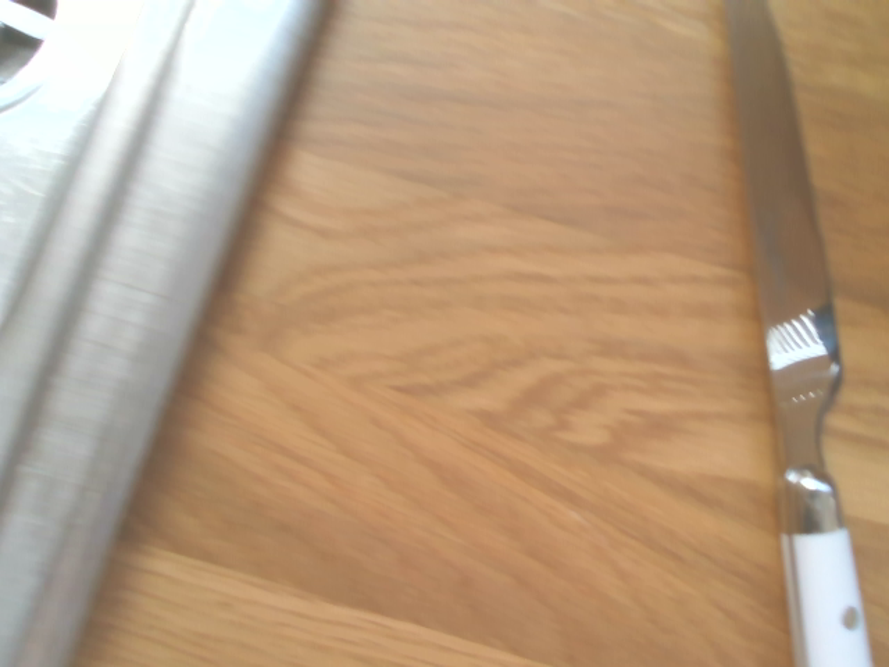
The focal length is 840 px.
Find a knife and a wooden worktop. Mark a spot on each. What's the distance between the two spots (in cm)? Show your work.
Knife: at (792, 250), depth ≈ 20.8 cm
Wooden worktop: at (486, 348), depth ≈ 21.0 cm
Difference in the image plane ≈ 7.8 cm
Depth difference = 21.0 - 20.8 = 0.2 cm
Distance = √(difference in the image plane² + depth difference²) = √(7.8² + 0.2²) = 7.8 cm
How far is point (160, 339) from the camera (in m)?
0.20
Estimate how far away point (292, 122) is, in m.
0.21
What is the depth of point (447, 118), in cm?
21.2
